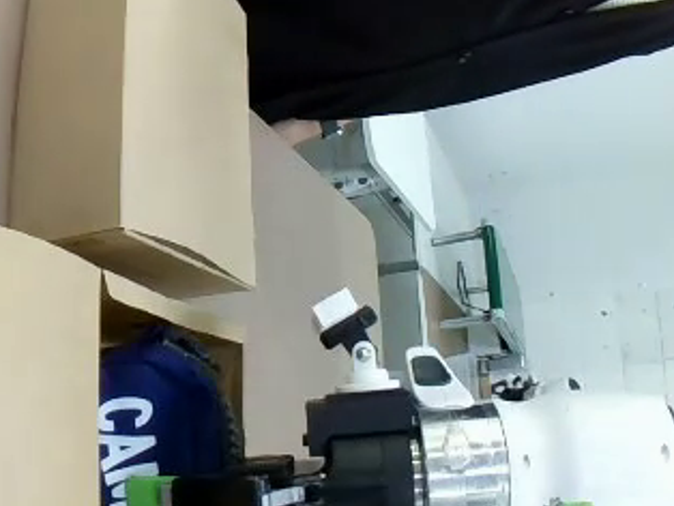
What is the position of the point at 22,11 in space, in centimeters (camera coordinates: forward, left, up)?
(48.7, 21.1, 17.0)

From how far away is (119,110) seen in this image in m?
0.432

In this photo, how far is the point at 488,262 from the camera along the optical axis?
2.147 metres

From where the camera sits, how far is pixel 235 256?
550 mm

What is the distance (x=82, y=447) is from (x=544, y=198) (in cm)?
363.3

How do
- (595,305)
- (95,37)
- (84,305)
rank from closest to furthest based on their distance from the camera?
(84,305) < (95,37) < (595,305)

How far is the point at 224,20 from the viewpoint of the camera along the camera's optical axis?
0.582 metres

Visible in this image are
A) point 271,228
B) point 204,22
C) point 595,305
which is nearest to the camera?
point 204,22

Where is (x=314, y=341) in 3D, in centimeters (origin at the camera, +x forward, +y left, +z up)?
(93.4, 2.7, -10.7)

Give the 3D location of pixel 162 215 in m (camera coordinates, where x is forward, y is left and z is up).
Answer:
(0.456, 0.104, 0.023)

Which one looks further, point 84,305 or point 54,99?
point 54,99

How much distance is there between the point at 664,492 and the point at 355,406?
0.673 ft

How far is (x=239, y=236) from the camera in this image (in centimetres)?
56.5

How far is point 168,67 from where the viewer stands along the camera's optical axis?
48.7 centimetres

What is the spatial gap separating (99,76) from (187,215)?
10.5cm

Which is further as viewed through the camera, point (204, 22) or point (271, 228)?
point (271, 228)

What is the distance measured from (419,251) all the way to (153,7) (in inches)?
65.51

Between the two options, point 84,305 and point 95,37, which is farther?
point 95,37

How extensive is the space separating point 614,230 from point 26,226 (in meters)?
3.543

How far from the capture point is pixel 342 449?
438mm

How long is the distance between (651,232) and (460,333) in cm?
177.6

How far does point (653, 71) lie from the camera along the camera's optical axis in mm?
3112

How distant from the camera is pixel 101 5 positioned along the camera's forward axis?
458mm
